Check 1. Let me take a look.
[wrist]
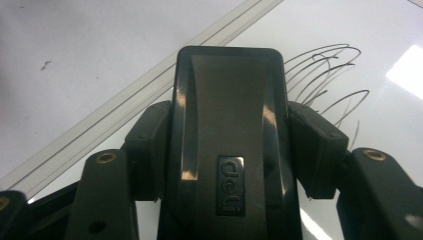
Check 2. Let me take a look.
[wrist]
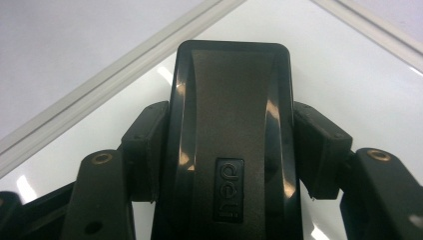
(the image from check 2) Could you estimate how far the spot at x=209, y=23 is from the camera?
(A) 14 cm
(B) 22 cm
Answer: A
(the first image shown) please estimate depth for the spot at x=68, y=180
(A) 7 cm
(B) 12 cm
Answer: B
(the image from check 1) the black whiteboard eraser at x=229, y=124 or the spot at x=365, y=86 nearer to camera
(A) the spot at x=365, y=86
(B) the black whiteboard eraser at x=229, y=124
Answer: B
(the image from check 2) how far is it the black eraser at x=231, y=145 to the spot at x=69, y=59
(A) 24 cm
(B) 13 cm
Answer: B
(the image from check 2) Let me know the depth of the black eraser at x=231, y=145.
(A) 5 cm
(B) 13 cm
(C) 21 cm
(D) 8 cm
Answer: D
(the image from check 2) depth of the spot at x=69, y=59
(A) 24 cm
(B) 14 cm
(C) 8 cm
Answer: B
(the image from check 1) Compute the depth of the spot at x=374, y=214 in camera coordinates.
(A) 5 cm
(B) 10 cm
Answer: A
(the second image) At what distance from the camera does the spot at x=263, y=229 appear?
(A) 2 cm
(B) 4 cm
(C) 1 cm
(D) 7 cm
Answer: D
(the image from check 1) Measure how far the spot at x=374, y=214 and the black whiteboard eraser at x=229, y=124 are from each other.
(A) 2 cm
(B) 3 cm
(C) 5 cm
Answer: C
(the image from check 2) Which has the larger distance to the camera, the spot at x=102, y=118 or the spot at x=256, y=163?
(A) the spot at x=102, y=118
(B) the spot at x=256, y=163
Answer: A
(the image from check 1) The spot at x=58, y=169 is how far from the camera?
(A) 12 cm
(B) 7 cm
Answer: A
